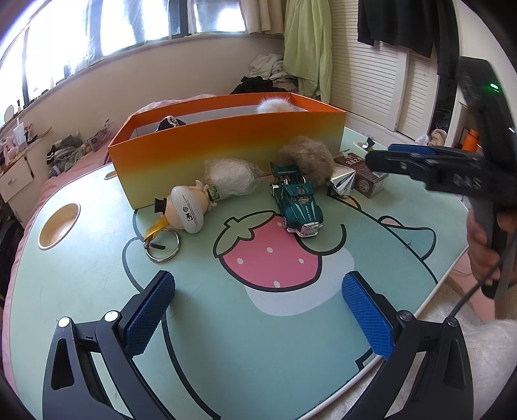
(1) What size is the brown pompom @ 307,157 along its longest edge? Reply in plain English.
Solution: The maximum extent of the brown pompom @ 307,157 is roughly 49 mm.
(2) Give the depth of the orange box relative to the camera. Reply in plain English.
Solution: The photo places the orange box at a depth of 166 mm.
(3) What distance separates the white pompom @ 231,176 from the camera? Reply in plain English.
Solution: The white pompom @ 231,176 lies at roughly 148 mm from the camera.
